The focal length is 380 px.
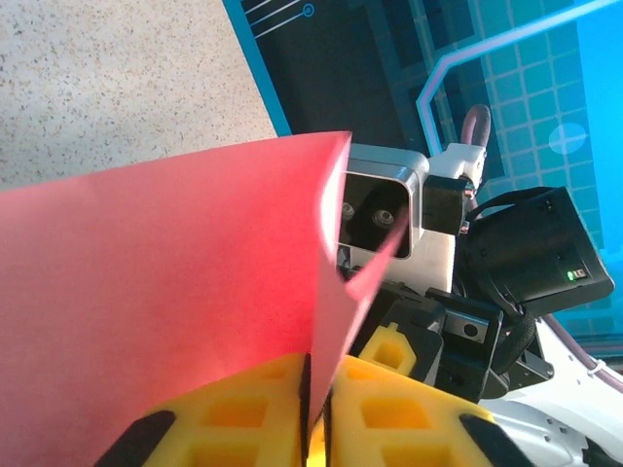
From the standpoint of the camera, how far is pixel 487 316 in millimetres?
164

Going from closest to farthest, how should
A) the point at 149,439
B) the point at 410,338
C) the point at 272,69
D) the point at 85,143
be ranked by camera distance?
1. the point at 149,439
2. the point at 410,338
3. the point at 85,143
4. the point at 272,69

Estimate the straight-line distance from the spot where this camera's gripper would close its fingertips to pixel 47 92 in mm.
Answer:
304

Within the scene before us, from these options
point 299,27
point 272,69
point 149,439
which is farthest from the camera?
point 272,69

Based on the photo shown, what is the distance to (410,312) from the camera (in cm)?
15.5

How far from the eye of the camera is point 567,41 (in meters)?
0.472

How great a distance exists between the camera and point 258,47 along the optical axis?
603 millimetres

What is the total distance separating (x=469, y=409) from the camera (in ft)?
0.208

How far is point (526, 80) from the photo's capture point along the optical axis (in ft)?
1.657

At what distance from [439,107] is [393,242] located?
18.45 inches

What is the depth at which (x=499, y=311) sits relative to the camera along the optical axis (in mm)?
165

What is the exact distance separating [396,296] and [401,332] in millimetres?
22

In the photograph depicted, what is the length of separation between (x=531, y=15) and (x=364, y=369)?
565 mm

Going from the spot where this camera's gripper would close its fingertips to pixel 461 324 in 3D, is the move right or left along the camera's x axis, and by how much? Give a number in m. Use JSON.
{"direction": "right", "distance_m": 0.065}

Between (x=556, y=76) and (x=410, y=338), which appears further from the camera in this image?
(x=556, y=76)

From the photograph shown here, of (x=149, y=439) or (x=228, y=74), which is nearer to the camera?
(x=149, y=439)

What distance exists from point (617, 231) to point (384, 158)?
1.867 ft

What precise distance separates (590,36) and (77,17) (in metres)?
0.562

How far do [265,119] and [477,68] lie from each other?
306mm

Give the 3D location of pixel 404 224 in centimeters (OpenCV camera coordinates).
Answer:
(3.8, -0.4, 15.3)

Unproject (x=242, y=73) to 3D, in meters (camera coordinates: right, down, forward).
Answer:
(-0.096, -0.223, 0.528)

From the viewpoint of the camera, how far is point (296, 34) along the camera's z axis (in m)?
0.578

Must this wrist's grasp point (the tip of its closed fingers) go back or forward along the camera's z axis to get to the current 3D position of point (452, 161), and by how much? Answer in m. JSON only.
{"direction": "forward", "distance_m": 0.066}

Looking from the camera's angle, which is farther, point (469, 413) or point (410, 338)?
point (410, 338)

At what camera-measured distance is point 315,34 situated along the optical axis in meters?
0.570

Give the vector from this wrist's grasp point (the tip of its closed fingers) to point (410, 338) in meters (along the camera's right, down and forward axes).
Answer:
(0.037, 0.007, 0.054)

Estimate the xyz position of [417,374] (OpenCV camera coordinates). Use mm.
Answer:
(38, 51, 136)
